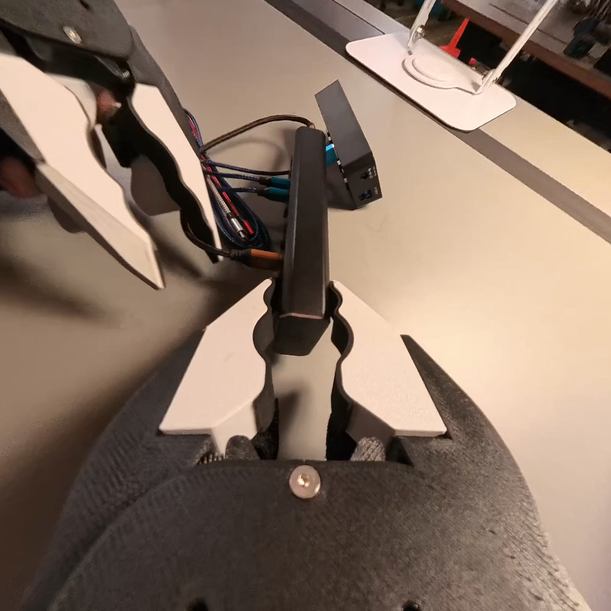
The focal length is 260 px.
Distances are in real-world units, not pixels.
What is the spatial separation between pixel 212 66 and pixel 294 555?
0.438m

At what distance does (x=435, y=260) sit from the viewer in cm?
22.5

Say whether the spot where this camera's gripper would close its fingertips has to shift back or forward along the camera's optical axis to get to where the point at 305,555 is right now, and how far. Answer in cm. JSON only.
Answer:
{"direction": "back", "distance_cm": 11.2}

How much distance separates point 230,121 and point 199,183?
16.0 centimetres

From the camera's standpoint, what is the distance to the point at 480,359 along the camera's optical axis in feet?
0.621

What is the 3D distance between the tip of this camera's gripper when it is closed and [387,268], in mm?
94

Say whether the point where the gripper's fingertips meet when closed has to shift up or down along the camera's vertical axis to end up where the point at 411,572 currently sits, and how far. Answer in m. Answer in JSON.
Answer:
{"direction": "down", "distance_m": 0.056}

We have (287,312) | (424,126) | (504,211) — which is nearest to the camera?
(287,312)

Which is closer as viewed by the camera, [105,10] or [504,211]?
[105,10]

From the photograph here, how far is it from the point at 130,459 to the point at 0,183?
163 millimetres

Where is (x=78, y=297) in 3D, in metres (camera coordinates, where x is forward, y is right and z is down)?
(0.167, -0.148, -0.005)

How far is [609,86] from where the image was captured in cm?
94.0

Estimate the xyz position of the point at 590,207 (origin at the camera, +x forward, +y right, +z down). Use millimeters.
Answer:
(292, 324, -112)

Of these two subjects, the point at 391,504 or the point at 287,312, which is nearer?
the point at 391,504

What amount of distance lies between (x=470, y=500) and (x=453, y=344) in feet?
0.525

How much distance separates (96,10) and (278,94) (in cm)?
21.8

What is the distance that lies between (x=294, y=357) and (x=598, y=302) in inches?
11.01

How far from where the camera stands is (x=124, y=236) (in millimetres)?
122

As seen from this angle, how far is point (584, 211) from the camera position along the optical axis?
0.287m

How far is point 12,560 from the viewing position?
11.3 cm

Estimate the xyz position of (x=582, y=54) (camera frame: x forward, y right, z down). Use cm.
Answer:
(99.6, 107.7, -97.6)

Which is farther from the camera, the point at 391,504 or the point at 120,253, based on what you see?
the point at 120,253

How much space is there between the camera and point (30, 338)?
15.2cm

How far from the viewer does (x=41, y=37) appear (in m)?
0.107

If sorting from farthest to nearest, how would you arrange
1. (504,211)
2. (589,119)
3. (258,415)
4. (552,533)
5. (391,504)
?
1. (589,119)
2. (504,211)
3. (552,533)
4. (258,415)
5. (391,504)

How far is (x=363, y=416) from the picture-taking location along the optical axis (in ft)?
0.223

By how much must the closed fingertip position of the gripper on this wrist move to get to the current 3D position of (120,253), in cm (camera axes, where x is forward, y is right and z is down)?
(-3.0, -8.8, -1.2)
